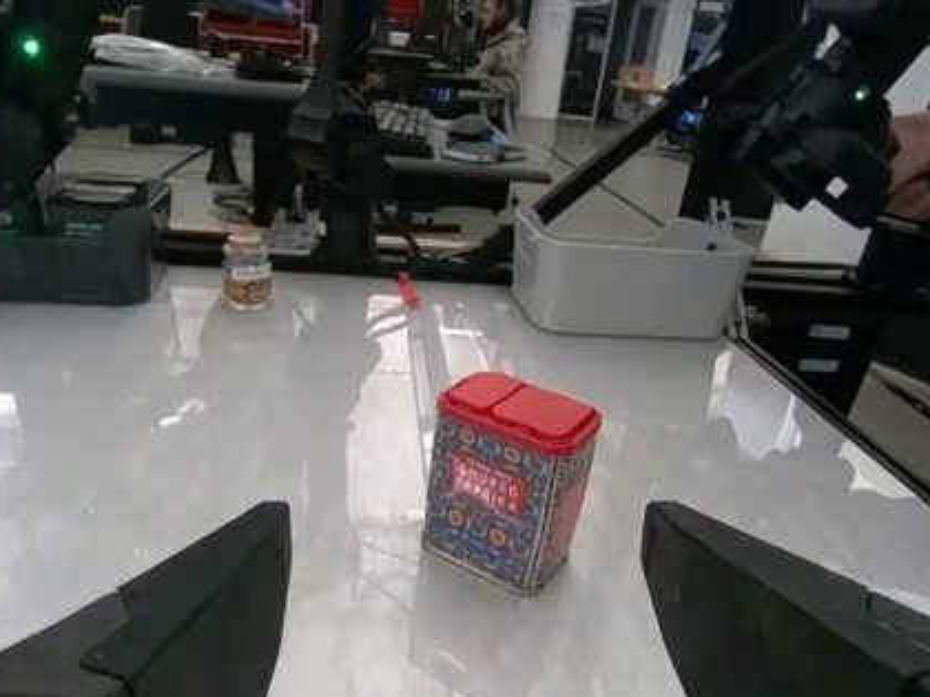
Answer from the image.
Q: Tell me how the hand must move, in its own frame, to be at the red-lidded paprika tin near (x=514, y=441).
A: 3.6 cm to the right; 6.2 cm down; 18.2 cm forward
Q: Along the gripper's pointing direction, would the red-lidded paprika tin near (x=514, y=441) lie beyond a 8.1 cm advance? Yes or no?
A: yes
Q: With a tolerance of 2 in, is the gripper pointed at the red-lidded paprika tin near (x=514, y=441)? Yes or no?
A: no
